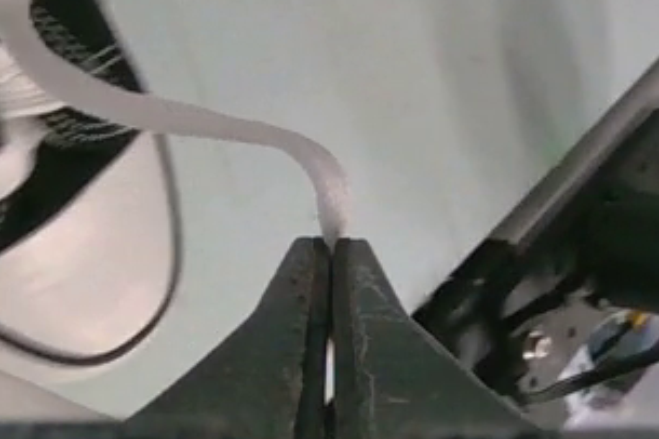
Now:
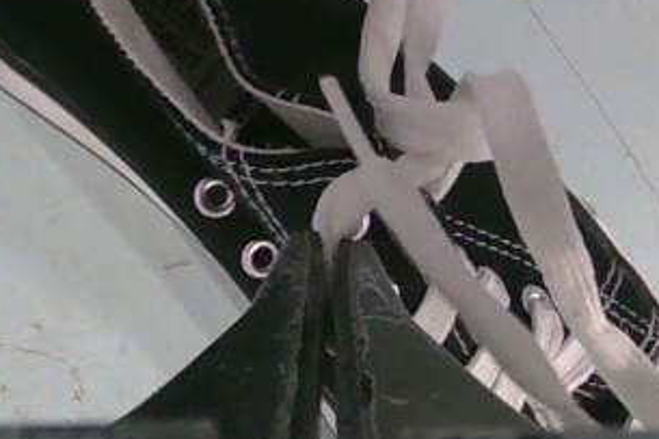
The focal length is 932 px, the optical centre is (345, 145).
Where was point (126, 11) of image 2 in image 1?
out of view
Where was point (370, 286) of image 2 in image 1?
on the gripper
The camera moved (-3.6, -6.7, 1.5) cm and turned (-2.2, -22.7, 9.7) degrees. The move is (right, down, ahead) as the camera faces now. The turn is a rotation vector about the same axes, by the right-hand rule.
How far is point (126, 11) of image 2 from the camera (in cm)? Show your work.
Same point in image 1: out of view, so can't triangulate
Depth: about 16.3 cm
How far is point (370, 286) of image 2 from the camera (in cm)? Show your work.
Same point in image 1: it moves with the camera, so can't triangulate
Depth: about 11.8 cm
